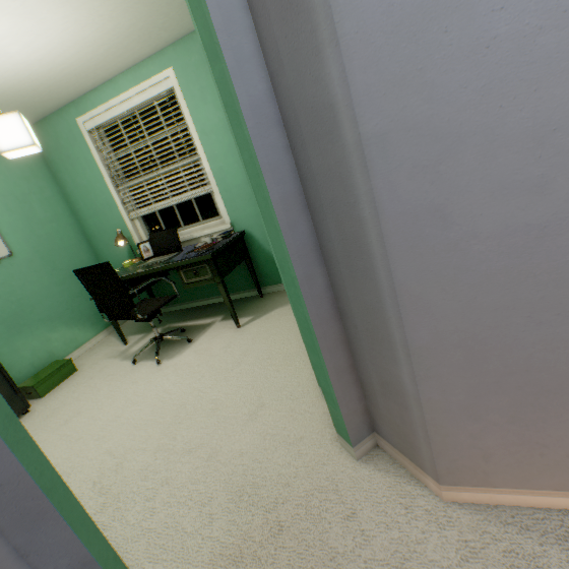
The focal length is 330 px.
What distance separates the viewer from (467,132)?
0.69 meters

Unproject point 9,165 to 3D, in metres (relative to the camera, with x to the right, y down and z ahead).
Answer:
(-2.87, -1.25, 3.36)

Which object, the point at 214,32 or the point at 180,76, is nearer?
the point at 214,32

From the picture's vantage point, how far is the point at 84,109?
3.33 m

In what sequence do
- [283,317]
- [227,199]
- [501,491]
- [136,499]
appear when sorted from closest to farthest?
1. [501,491]
2. [136,499]
3. [283,317]
4. [227,199]

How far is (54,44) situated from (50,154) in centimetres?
179

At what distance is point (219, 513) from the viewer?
1383 millimetres

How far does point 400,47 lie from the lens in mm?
663

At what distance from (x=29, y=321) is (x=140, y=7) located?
2.99 m

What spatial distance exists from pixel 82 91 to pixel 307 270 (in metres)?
3.46

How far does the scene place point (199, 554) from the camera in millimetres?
1257

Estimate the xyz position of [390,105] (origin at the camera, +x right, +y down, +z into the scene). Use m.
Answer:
(0.23, -0.40, 0.71)

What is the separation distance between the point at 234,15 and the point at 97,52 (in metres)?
2.42

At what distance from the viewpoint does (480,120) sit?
0.68 m

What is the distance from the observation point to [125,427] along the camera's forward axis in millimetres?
2161

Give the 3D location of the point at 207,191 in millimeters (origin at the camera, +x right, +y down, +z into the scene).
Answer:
(-797, -970, 3360)

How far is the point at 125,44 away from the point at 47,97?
107cm

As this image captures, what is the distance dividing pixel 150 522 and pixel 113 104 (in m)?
3.55

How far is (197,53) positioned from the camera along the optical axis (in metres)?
2.82

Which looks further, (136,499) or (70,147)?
(70,147)

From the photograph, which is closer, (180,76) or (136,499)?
(136,499)

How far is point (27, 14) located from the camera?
189cm

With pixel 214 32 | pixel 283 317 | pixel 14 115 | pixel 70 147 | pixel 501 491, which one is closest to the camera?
pixel 214 32
